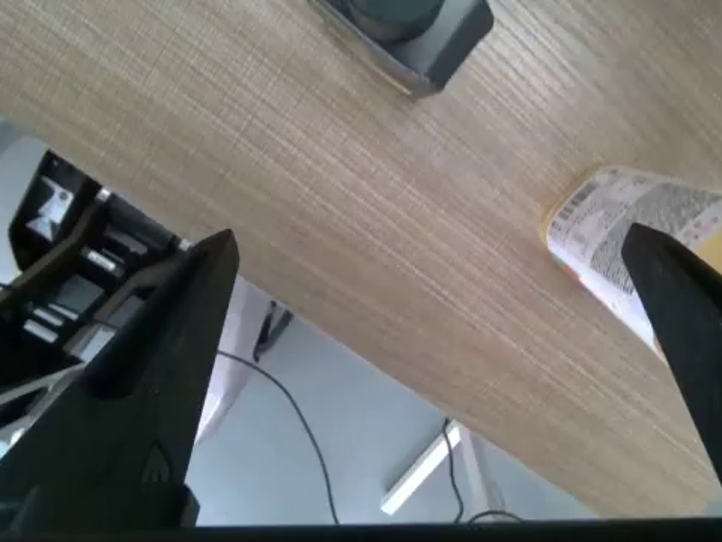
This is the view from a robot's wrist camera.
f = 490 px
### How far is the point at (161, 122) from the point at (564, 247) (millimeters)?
About 223 millimeters apart.

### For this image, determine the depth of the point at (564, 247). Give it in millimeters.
247 millimeters or so.

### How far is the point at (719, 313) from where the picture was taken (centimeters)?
It's about 8.4 centimeters away.

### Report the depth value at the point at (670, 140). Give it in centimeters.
Estimated at 26.4 centimeters.

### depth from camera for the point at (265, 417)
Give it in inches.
The point at (265, 417) sits about 45.4 inches away.

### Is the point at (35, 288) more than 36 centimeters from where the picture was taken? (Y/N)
Y.

